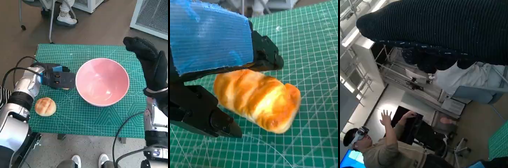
quick check: pixel (455, 25) or the person @ (378, 150) closer to cam?
Answer: pixel (455, 25)
How far from the camera would you say pixel (368, 167) is?
Answer: 110.1 cm
How far off is pixel (433, 15) from whoever took this picture?
Answer: 8.0 cm
Pixel (392, 31) vs pixel (405, 153), which is nearer the lens?
Answer: pixel (392, 31)
Say the depth of pixel (373, 17).
Answer: 9.5 cm
Would you say pixel (435, 7) sits under 10 cm away from the camera?
Answer: yes
How far do you reckon pixel (368, 167) is from pixel (373, 17)?
Answer: 126.4 cm
Please determine how far apart the person @ (378, 150) and pixel (405, 153) are.
Answer: 22.8 cm
